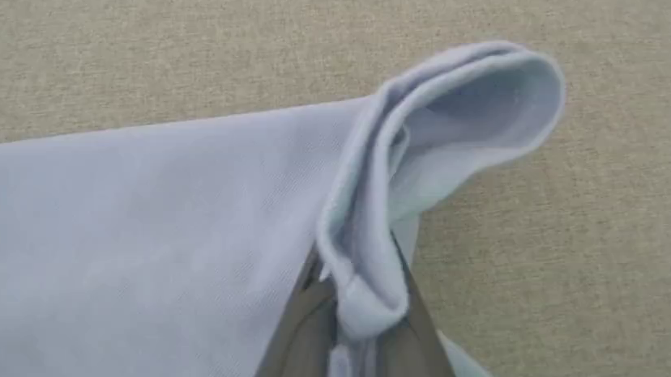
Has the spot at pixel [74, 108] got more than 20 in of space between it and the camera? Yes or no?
no
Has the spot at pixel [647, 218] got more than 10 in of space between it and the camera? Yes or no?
no
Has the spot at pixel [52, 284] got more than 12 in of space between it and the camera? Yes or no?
no
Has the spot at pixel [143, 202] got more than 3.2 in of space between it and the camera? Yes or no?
yes
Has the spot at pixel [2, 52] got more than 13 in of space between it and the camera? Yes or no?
no
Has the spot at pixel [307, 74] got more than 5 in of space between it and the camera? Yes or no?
yes
